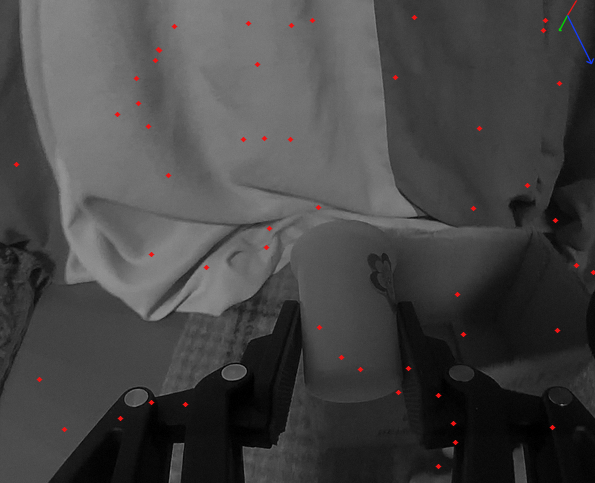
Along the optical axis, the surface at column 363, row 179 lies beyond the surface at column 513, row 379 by 0.241 metres.
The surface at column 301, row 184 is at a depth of 0.383 metres.
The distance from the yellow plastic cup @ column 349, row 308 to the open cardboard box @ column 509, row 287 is 0.313 metres.
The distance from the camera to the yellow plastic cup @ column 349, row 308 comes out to 0.099 metres.
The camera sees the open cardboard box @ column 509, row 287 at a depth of 0.320 metres.
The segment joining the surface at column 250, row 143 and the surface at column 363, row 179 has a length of 0.154 metres.
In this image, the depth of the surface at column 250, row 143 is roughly 0.346 metres.
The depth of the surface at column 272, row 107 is 0.309 metres.
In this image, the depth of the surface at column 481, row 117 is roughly 0.290 metres.
